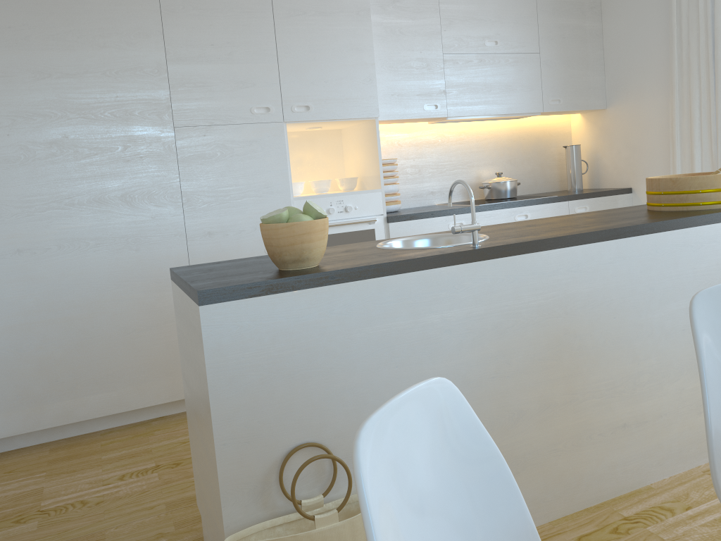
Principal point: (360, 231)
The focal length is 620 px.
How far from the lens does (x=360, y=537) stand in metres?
1.65

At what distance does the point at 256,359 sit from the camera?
1.66 meters

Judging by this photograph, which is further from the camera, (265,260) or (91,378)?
(91,378)

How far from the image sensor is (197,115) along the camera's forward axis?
3323 mm

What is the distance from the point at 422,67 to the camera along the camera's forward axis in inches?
160

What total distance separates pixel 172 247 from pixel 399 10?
2071mm

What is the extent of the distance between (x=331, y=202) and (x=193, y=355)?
195 centimetres

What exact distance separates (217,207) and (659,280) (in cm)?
220

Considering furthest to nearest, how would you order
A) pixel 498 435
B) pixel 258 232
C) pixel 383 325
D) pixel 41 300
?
pixel 258 232
pixel 41 300
pixel 498 435
pixel 383 325

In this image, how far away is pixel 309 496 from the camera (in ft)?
5.71

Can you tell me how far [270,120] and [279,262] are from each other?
6.01ft

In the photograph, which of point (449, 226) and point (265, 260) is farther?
point (449, 226)

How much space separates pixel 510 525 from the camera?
0.95 metres

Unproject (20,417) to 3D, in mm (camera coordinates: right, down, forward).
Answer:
(-1663, 911, 3051)

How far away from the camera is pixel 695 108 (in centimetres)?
394

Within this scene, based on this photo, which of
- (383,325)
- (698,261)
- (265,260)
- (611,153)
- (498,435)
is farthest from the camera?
(611,153)

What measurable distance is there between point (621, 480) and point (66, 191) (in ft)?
9.05

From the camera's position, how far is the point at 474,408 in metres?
1.95

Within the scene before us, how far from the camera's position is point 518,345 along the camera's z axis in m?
2.00

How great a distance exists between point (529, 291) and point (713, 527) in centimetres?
94

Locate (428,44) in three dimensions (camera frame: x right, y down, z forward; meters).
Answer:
(0.45, -1.23, 4.08)

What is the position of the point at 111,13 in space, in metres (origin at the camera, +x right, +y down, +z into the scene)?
(-1.25, -1.09, 3.13)
